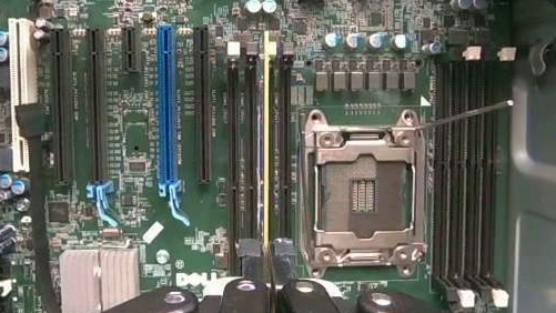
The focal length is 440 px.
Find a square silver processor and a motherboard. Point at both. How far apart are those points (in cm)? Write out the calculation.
Square silver processor: at (363, 175), depth: about 26.2 cm
Motherboard: at (232, 98), depth: about 25.9 cm
Difference in the image plane: about 9.1 cm
Depth difference = 26.2 - 25.9 = 0.3 cm
Straight-line distance = sqrt(difference in the image plane^2 + depth difference^2) = sqrt(9.1^2 + 0.3^2) = 9.1 cm
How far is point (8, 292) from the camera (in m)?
0.258
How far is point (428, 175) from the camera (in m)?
0.266
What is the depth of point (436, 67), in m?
0.262
